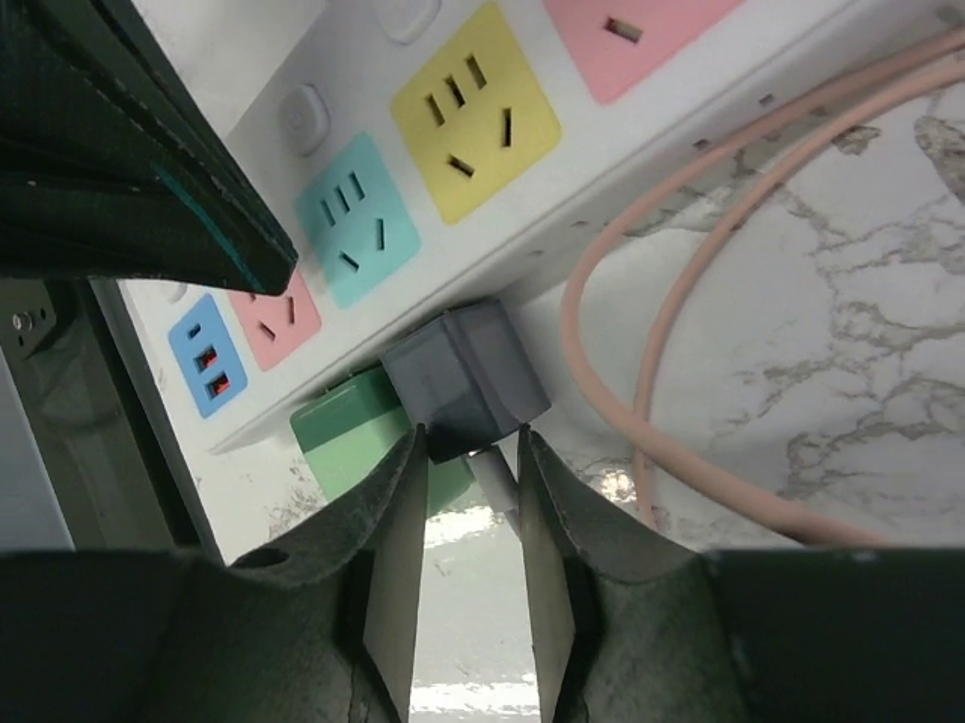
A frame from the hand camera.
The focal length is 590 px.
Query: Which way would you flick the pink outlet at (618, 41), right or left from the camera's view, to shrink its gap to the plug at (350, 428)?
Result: Left.
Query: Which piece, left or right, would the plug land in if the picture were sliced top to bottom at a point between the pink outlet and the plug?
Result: Left.
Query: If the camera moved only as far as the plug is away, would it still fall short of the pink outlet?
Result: No.
